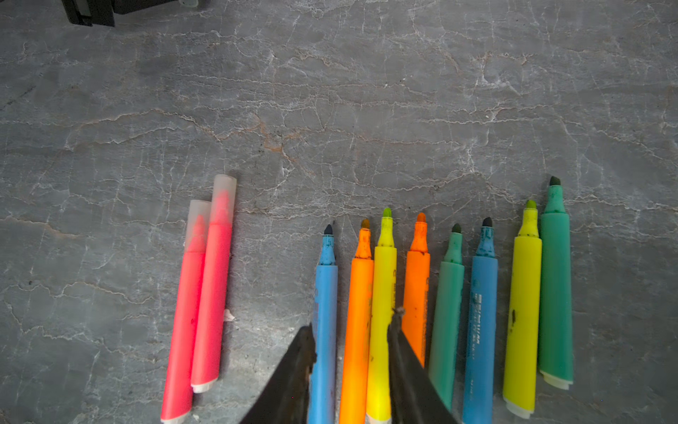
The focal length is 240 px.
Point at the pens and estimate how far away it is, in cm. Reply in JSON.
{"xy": [447, 312], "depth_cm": 14.9}
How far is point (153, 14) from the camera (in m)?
0.23
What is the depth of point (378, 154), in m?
0.19
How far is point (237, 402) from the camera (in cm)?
15.6
